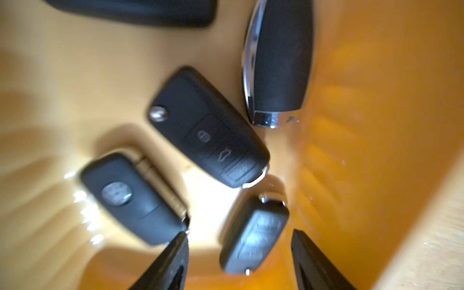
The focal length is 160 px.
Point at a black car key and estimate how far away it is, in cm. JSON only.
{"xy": [253, 236], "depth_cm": 11.9}
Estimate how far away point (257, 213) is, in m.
0.11
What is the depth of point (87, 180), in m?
0.09
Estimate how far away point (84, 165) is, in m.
0.10
